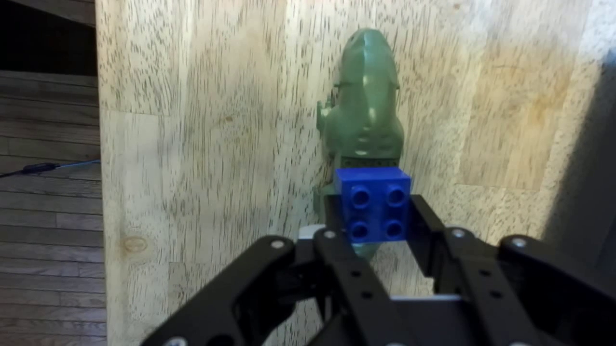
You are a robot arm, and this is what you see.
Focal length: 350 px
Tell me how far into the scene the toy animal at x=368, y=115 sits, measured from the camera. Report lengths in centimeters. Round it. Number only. 18
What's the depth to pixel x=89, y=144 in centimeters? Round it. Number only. 109
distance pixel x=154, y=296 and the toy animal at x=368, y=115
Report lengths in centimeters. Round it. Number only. 19
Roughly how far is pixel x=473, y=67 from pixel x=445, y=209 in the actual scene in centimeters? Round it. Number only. 10
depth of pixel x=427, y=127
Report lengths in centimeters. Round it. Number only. 24
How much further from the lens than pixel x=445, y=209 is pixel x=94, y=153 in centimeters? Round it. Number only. 84
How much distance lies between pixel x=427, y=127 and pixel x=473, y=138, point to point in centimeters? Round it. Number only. 4
